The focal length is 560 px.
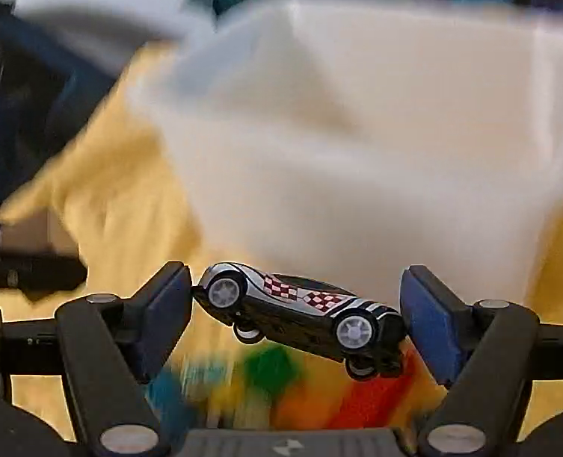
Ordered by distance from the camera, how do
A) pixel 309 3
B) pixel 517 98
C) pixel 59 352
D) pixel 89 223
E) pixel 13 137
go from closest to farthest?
pixel 59 352 → pixel 517 98 → pixel 309 3 → pixel 89 223 → pixel 13 137

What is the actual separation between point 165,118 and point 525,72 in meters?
0.23

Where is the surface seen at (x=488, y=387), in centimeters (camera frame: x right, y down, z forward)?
(2.8, 2.2, 7.0)

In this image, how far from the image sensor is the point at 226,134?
0.29 meters

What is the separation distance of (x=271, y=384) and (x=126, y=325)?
0.712 feet

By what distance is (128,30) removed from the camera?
3.356ft

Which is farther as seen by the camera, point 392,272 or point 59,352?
point 392,272

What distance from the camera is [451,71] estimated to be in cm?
37.3

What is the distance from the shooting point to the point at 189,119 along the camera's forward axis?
0.30 metres

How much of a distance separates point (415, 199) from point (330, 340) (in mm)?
139

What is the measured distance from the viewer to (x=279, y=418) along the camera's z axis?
0.968 ft

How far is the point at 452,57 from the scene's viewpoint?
36.5 cm

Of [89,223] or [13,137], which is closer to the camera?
[89,223]

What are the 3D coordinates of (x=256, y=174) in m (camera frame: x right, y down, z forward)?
(-0.014, -0.030, 0.311)

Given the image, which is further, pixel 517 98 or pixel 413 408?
pixel 517 98

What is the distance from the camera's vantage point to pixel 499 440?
0.196 ft

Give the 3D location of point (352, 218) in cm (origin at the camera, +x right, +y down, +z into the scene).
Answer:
(3.7, -0.5, 28.8)

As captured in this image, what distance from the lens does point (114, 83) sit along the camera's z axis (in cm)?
88.7

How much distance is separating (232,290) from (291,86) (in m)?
0.34

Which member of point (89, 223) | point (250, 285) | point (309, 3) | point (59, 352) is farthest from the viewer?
point (89, 223)

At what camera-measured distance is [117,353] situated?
3.15 inches

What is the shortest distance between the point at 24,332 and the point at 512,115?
1.172 ft
